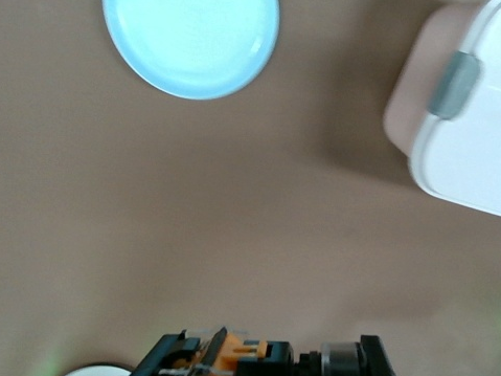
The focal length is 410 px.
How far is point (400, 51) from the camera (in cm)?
54.5
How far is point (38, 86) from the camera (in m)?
0.459
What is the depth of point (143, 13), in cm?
44.3
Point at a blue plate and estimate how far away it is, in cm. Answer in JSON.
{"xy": [192, 19], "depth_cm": 45.8}
